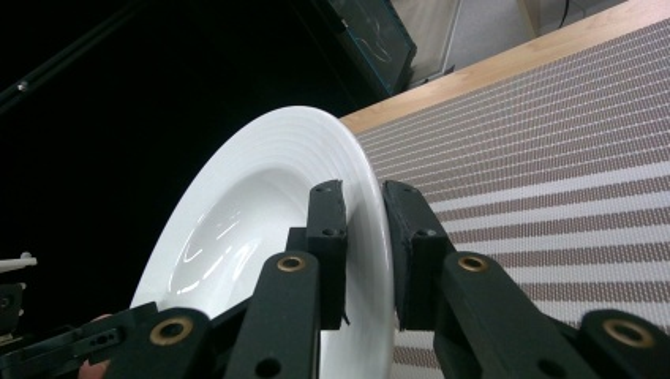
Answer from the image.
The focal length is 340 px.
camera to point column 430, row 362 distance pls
22 cm
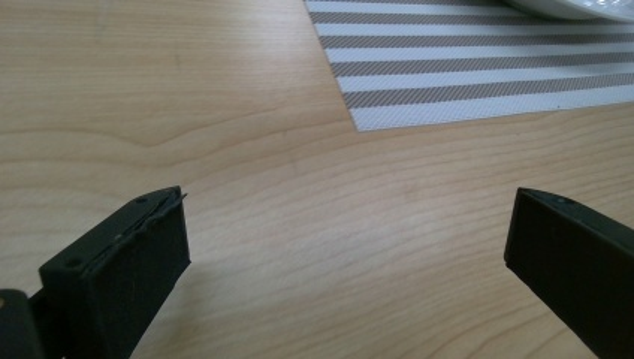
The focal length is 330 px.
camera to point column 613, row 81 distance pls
24 cm
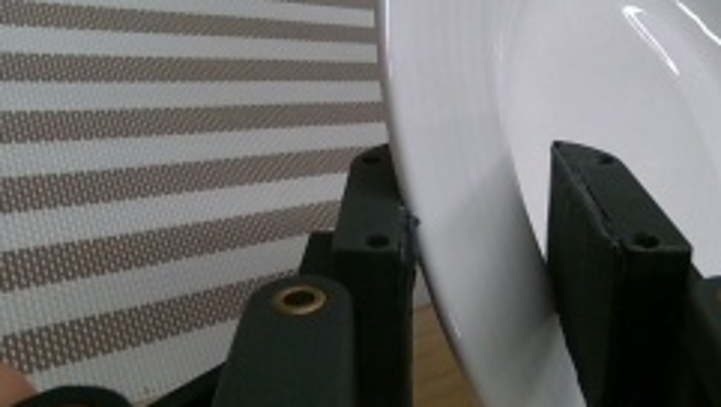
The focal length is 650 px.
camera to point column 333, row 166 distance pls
26 cm
